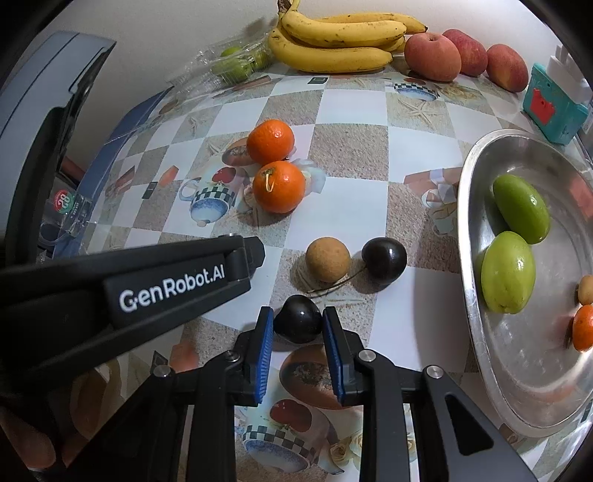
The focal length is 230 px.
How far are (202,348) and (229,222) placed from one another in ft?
0.333

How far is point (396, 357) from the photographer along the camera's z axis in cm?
11.5

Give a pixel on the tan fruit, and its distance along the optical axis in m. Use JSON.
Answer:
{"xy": [328, 260], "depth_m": 0.123}

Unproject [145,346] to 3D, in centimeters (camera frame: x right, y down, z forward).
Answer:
(-13.6, 8.3, 16.1)

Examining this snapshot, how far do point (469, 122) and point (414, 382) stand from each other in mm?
234

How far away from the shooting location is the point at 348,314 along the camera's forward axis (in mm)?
132

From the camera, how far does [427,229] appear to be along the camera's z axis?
0.437ft

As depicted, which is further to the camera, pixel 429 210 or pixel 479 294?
pixel 429 210

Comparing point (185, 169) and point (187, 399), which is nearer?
point (187, 399)

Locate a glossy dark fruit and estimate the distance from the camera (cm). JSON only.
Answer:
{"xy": [298, 323], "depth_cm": 11.5}

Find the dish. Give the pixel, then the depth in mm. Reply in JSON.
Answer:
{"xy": [469, 260], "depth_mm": 91}

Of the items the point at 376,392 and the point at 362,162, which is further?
the point at 362,162

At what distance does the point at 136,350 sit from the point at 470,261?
10.43 inches

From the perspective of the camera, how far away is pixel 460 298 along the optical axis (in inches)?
4.47

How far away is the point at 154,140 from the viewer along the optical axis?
272 mm

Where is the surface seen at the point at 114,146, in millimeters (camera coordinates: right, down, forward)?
(-434, -260, 369)

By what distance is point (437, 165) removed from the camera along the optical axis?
0.469ft

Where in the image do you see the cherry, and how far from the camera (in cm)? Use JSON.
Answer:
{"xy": [384, 261], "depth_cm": 11.8}

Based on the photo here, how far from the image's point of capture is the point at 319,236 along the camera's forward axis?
153 millimetres

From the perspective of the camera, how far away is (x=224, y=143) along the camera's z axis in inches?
8.51

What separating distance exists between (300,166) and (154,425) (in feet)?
0.613
